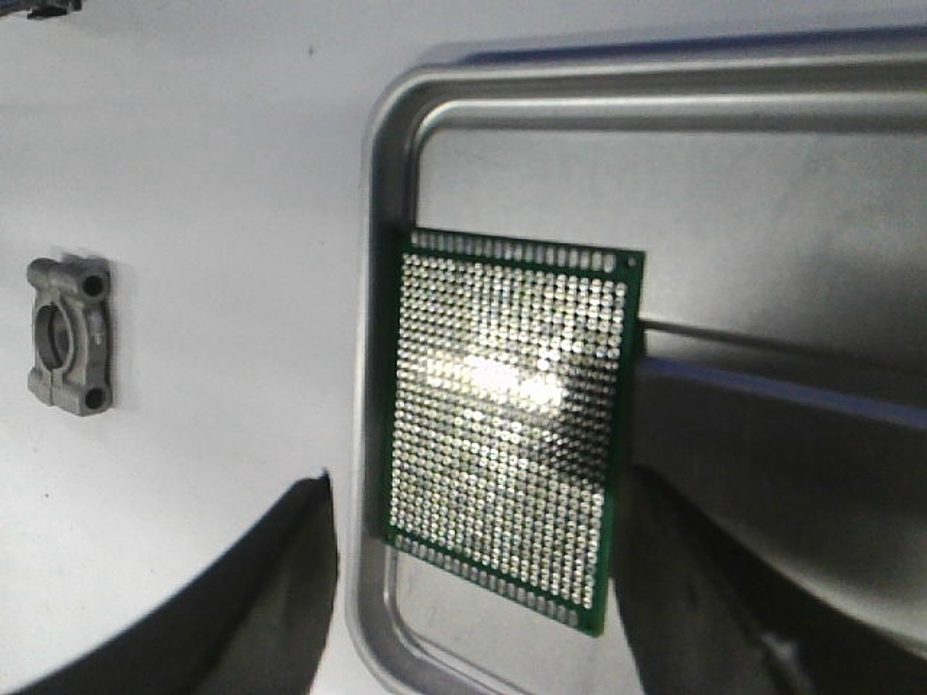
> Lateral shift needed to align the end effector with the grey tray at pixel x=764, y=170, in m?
Close to 0.048 m right.
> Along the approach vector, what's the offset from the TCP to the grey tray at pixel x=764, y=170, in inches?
Looks like 0.9 in.
